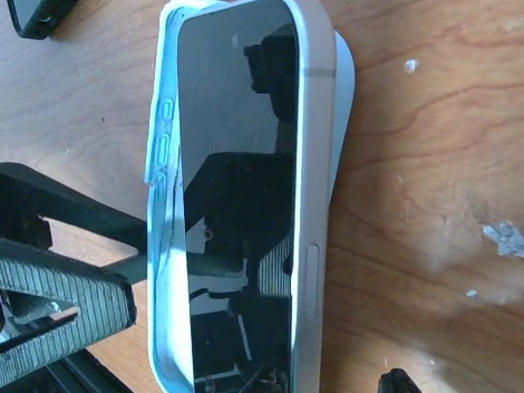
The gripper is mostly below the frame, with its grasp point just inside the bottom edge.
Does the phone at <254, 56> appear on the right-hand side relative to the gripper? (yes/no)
no
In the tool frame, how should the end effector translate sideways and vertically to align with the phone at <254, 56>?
left by 0.7 inches, up by 2.5 inches
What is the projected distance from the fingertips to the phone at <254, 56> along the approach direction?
~1.1 inches
